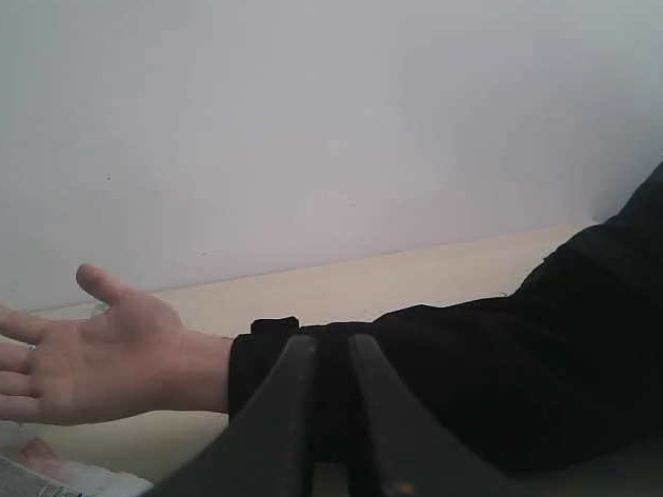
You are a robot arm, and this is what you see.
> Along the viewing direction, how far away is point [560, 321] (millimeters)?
332 millimeters
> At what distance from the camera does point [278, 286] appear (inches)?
27.1 inches
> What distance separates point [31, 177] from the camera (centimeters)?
64.5 centimeters
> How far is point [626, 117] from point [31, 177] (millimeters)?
774 millimeters
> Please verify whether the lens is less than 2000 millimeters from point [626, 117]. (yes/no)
yes
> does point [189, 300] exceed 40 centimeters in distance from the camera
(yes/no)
yes
